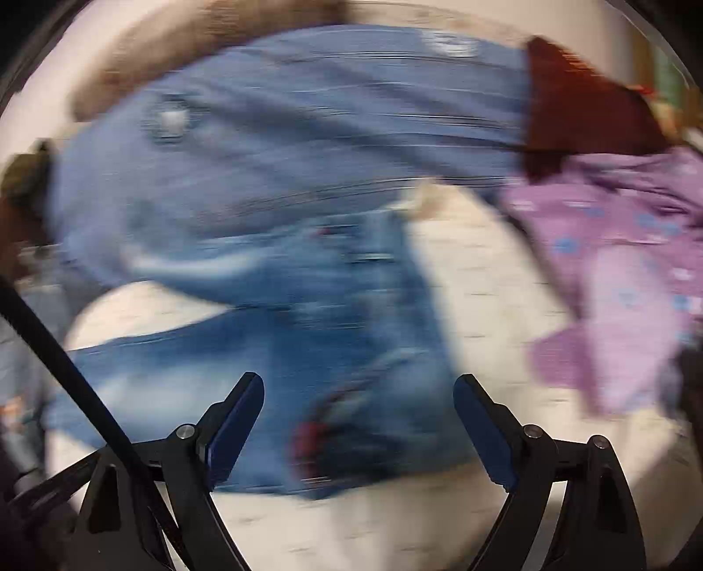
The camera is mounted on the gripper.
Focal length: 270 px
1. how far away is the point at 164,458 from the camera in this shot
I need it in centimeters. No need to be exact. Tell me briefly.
It's roughly 6cm from the lens.
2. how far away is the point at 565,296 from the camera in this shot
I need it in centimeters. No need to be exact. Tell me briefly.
It's roughly 24cm from the lens.
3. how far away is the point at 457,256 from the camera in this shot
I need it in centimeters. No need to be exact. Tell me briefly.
It's roughly 34cm from the lens.
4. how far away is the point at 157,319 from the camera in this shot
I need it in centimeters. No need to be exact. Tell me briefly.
It's roughly 33cm from the lens.
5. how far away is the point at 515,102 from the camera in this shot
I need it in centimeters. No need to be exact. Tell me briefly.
It's roughly 36cm from the lens.
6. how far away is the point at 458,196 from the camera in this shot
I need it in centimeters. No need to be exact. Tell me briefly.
It's roughly 39cm from the lens.
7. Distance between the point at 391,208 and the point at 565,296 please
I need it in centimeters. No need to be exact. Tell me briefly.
approx 30cm
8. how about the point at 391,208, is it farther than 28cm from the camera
yes
